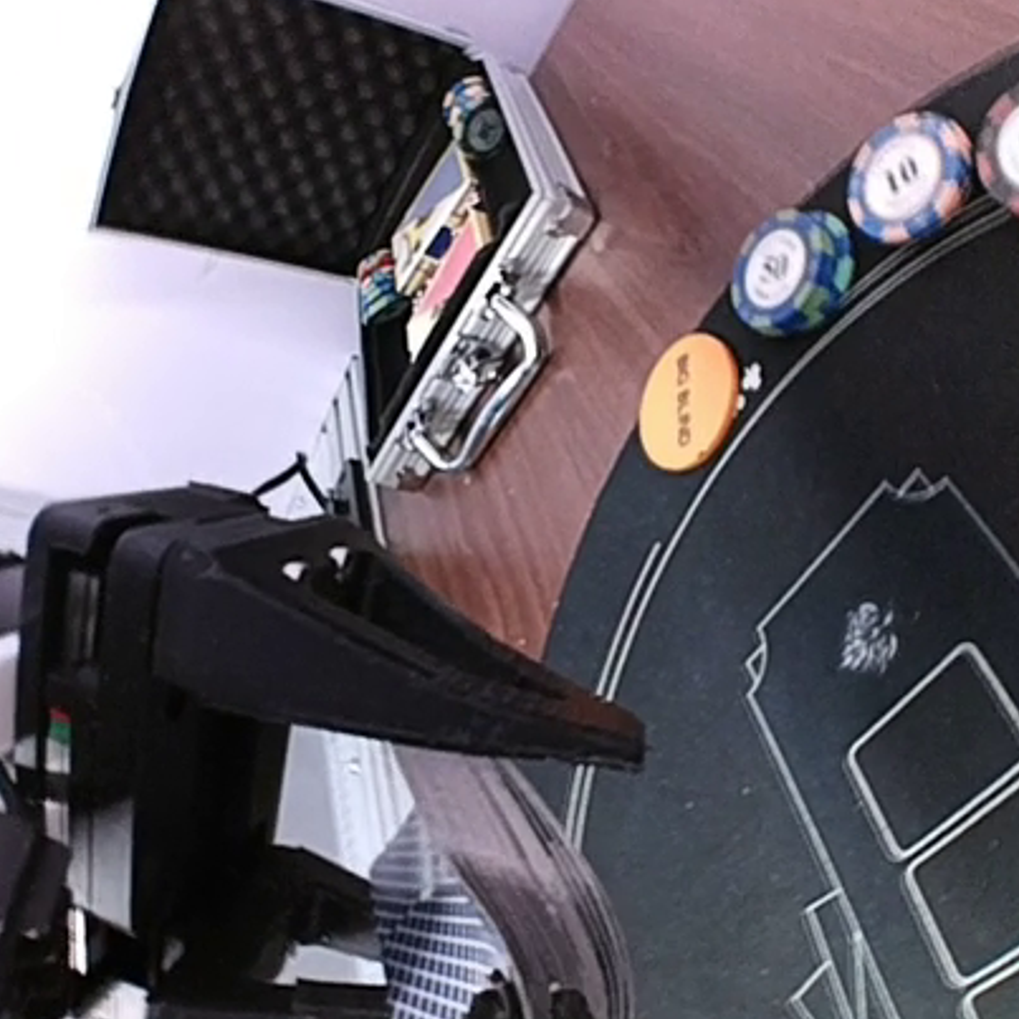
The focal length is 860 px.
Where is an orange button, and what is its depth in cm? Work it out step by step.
Pixel: (689, 405)
Edges: (668, 468), (711, 338)
Size in the image = sqrt((711 - 668)^2 + (468 - 338)^2) = 137 px
Physical size: about 4.7 cm
Depth = focal length * physical size / size in the image = 860 * 4.7 / 137 = 29.5 cm
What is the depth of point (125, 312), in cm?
60.9
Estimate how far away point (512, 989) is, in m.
0.089
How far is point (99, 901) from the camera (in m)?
0.126
